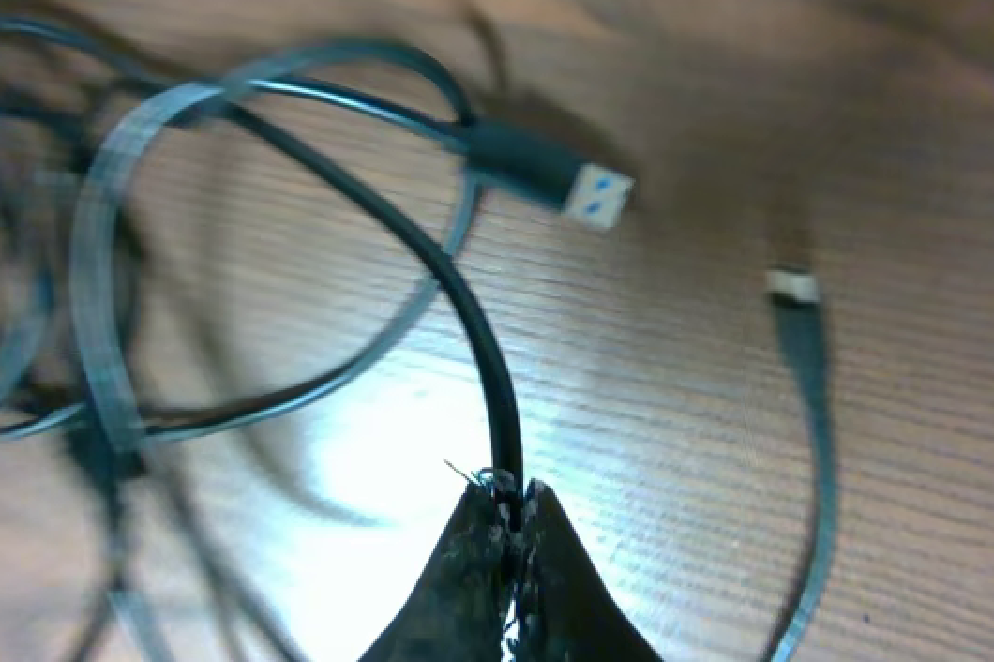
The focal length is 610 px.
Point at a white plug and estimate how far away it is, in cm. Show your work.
Pixel: (602, 186)
Endpoints: (587, 224), (608, 170)
Apparent span = √((608 - 587)² + (224 - 170)²) = 58 px
True span ≈ 1.5 cm
Distance from the camera = focal length × true span / apparent span = 610 × 1.5 / 58 = 15.8 cm
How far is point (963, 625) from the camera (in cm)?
15.4
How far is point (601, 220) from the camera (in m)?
0.16
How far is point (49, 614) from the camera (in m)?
0.20
